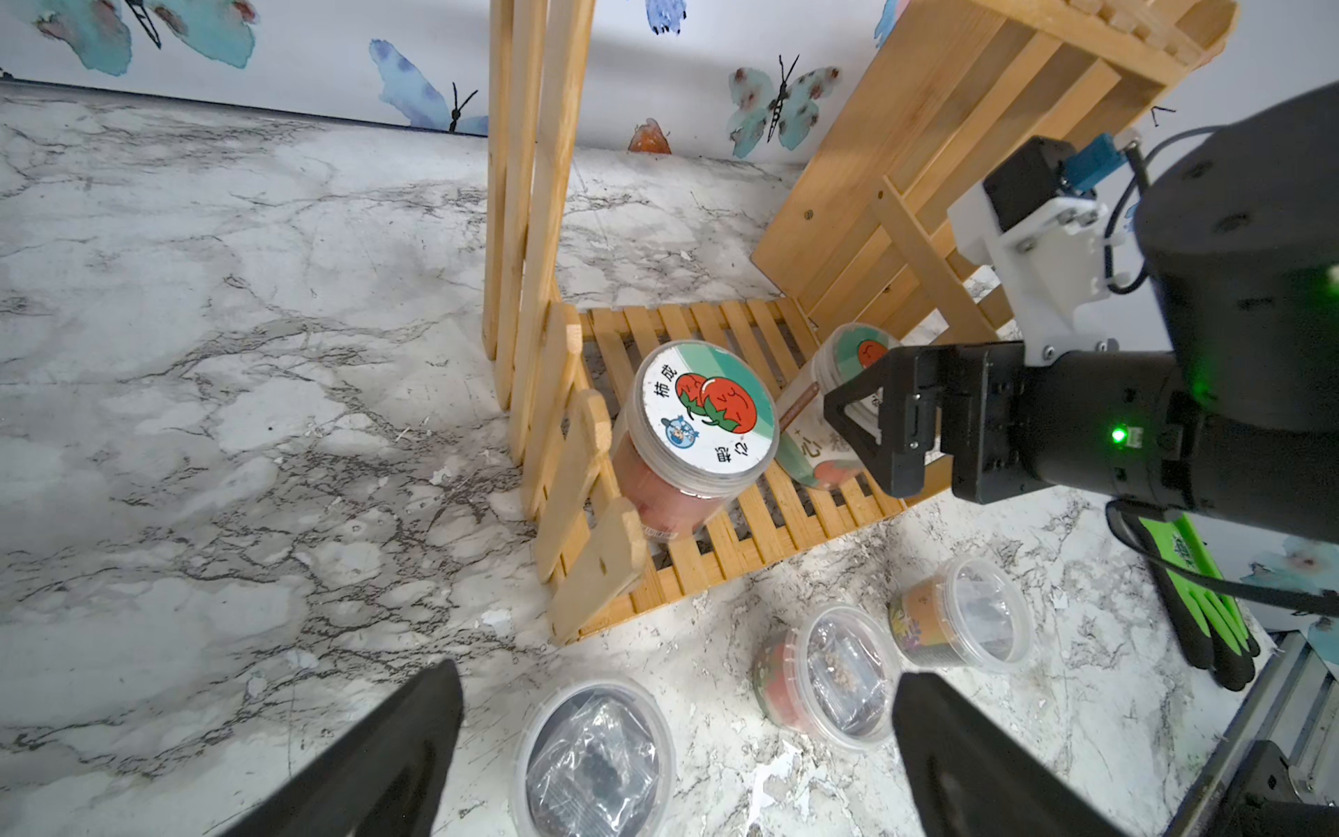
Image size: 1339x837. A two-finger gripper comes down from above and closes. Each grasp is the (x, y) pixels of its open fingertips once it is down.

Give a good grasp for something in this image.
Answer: [[796, 593], [833, 775]]

